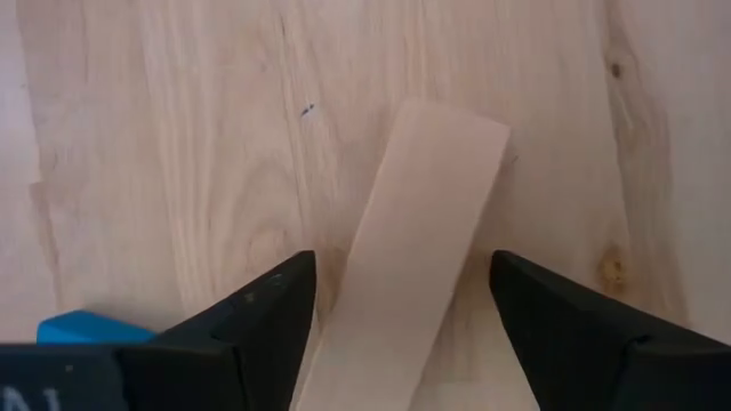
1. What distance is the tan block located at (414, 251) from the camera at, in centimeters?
Around 10.3 centimeters.
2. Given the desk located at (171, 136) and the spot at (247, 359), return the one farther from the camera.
I'd go with the desk located at (171, 136).
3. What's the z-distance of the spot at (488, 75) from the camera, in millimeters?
Close to 97 millimeters.
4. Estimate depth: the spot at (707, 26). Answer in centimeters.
I'd say 8.8 centimeters.
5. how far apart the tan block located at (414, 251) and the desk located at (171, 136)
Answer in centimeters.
I'd say 8.2 centimeters.
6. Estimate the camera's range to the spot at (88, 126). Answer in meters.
0.118 meters.
